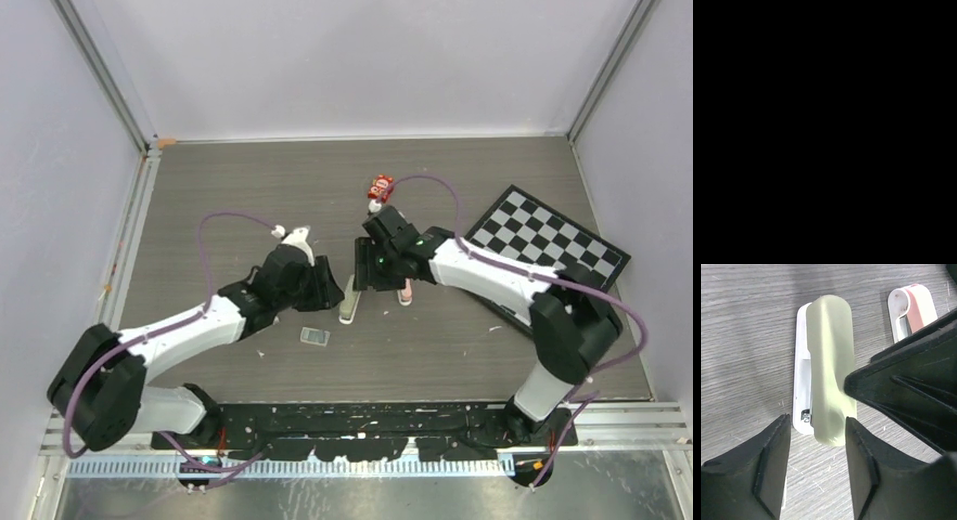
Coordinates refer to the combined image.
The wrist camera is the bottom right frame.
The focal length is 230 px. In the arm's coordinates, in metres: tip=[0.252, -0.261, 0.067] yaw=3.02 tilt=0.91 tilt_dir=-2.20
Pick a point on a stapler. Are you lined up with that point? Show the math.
Stapler: pixel (827, 366)
Spot straight below the gripper: (812, 419)
Error right in the image ≈ 0.009 m
Error up in the image ≈ 0.035 m
Image right, in the arm's axes = (cos(yaw), sin(yaw)) = (cos(3.02), sin(3.02)) = (-0.993, 0.121)
Image up, in the arm's axes = (-sin(yaw), cos(yaw)) = (-0.121, -0.993)
Move = error right × image right + error up × image up = 0.009 × (-0.993, 0.121) + 0.035 × (-0.121, -0.993) = (-0.013, -0.034) m
Target = tip + move = (0.252, -0.261) + (-0.013, -0.034) = (0.239, -0.295) m
Length of the move = √((-0.013)² + (-0.034)²) = 0.036 m
Lined up (within 0.02 m)? 0.036 ≥ 0.02, so no
